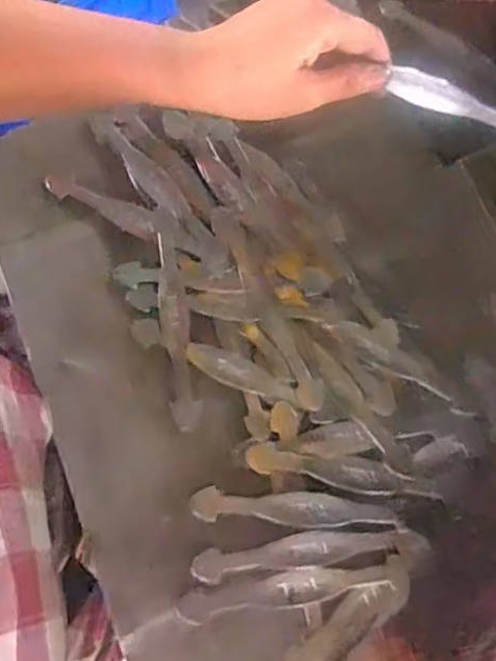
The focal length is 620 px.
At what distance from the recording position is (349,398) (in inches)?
17.69

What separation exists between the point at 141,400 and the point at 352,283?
0.542 ft

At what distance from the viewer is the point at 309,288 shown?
0.445m

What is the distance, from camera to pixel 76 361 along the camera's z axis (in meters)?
0.434

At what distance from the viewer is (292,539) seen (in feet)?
1.446

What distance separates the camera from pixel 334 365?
448 millimetres

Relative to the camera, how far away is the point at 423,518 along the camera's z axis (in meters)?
0.449

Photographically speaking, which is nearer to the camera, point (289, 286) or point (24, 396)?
point (24, 396)

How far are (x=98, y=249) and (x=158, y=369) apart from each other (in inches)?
3.68

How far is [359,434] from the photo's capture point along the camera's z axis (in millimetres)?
450

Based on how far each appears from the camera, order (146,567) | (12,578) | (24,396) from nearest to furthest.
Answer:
1. (12,578)
2. (24,396)
3. (146,567)

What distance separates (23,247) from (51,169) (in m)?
0.060

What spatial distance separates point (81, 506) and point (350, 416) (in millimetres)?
182

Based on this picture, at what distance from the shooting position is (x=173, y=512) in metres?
0.431

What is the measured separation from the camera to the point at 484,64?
51.3cm

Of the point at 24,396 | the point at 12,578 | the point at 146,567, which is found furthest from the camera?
the point at 146,567

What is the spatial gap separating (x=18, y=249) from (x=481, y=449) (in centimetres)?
34.0

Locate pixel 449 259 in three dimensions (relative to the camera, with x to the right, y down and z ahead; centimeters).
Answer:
(14.5, -5.6, 46.6)

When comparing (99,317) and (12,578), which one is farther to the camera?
(99,317)

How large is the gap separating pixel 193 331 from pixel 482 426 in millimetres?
201

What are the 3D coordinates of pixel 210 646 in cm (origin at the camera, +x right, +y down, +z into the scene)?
(-2.6, 18.6, 44.2)

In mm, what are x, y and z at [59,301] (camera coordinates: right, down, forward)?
(-133, -23, 435)

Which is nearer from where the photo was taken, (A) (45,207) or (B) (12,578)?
(B) (12,578)
